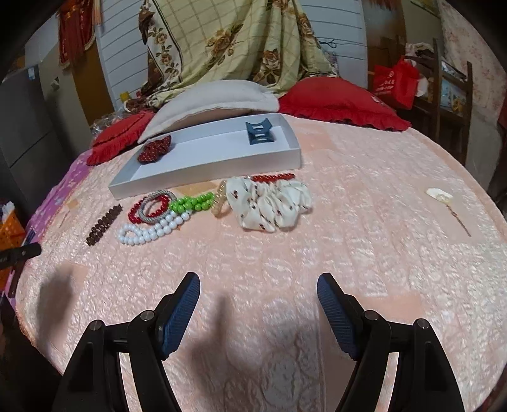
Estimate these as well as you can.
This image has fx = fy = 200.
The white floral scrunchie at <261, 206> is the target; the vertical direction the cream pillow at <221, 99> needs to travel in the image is down.
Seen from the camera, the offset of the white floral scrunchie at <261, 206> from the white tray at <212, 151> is 89 mm to the right, 125 mm down and 162 mm back.
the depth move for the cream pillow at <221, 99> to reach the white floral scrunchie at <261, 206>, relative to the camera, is closer
